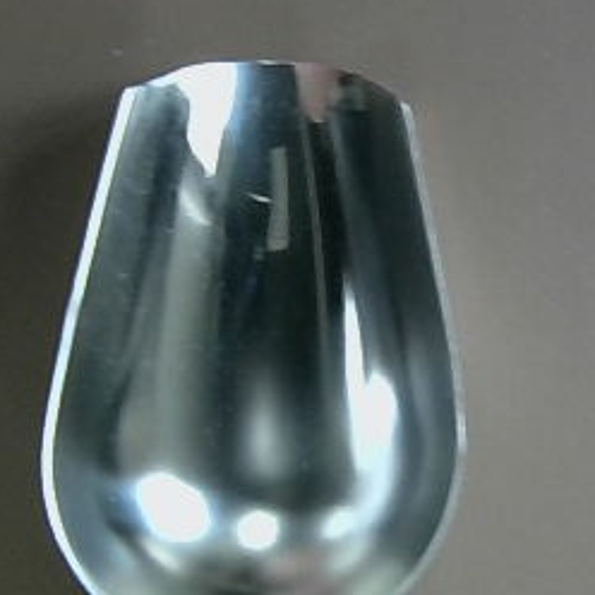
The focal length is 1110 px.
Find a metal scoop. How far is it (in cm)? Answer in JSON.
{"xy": [253, 437], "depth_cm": 27.3}
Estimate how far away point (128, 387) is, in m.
0.265
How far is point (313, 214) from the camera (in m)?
0.276
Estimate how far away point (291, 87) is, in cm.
28.1
